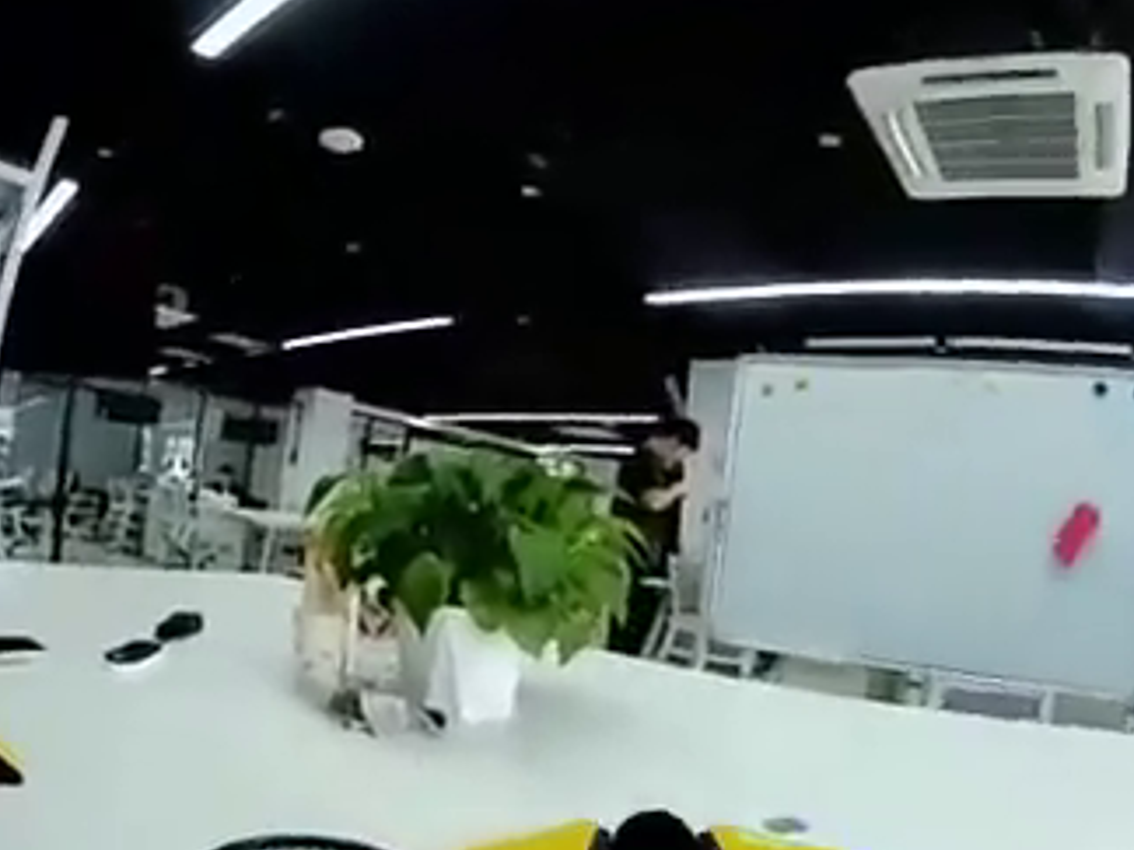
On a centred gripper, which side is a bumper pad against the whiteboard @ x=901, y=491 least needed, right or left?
left

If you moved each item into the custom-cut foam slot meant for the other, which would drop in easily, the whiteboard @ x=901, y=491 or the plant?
the plant

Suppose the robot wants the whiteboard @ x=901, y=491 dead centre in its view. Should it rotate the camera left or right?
right

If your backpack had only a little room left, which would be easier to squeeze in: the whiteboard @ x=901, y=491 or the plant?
the plant

